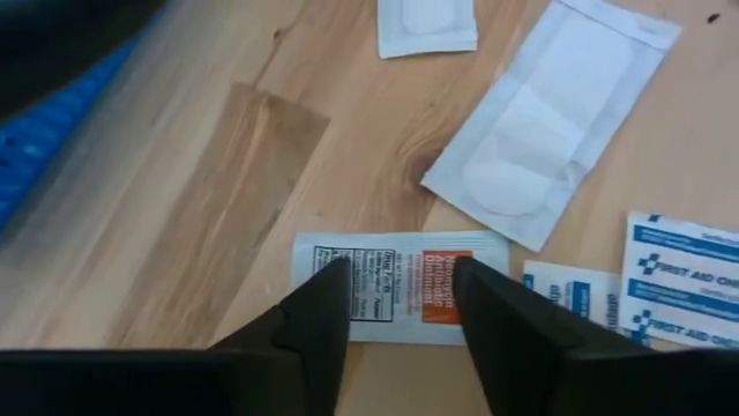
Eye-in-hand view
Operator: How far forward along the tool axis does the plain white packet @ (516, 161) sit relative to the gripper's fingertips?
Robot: 0.009 m
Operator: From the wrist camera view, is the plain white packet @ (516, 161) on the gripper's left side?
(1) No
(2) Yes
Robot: (1) No
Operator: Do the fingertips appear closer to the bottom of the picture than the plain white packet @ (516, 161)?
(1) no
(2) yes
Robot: (2) yes
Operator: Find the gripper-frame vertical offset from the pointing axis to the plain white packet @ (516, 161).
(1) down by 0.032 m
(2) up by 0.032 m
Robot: (2) up by 0.032 m
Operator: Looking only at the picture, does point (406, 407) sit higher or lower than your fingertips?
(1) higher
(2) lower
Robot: (2) lower
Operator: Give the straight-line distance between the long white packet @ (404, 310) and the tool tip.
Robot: 0.010 m
